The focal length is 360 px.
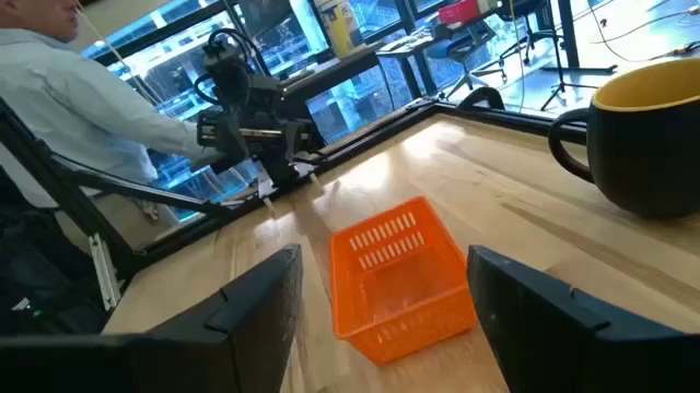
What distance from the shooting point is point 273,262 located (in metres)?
0.091

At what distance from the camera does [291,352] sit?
13.60 inches

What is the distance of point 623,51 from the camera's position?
2.605 m

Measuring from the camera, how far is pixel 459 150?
1.925ft

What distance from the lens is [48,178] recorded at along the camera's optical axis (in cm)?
63.7

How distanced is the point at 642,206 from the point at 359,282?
0.865 ft

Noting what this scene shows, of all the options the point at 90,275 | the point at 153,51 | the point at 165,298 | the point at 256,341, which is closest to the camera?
the point at 256,341

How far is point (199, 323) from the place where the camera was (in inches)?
2.40

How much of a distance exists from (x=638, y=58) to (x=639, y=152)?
294.5 centimetres

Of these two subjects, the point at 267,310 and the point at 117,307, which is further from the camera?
the point at 117,307

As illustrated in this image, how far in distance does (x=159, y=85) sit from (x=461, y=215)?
11.211 feet

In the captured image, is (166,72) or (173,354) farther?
(166,72)

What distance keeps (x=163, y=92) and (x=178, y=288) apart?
3115 millimetres

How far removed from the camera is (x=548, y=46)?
295.9cm

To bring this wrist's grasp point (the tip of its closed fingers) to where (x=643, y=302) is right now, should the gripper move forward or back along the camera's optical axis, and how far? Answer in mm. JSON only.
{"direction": "forward", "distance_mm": 131}

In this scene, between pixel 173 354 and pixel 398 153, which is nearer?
pixel 173 354

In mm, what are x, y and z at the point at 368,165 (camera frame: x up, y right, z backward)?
(65, 30, -708)

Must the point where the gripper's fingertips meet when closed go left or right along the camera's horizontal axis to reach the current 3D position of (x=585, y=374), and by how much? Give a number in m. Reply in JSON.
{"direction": "right", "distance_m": 0.029}

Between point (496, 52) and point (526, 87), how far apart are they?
1.507 feet

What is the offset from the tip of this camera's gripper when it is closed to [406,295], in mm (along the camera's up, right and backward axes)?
(-76, 41, -236)

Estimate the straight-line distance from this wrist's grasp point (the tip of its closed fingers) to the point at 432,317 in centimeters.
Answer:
17.8

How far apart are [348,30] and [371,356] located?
1343 millimetres

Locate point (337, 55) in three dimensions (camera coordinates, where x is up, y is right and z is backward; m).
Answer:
(0.585, -0.064, -1.444)

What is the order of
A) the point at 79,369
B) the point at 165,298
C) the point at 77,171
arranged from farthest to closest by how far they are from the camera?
the point at 77,171
the point at 165,298
the point at 79,369

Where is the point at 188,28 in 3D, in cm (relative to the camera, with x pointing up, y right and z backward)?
(144.4, -140.0, -299.3)

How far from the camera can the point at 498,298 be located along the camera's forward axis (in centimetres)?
8.6

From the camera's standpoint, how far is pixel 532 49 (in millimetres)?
3017
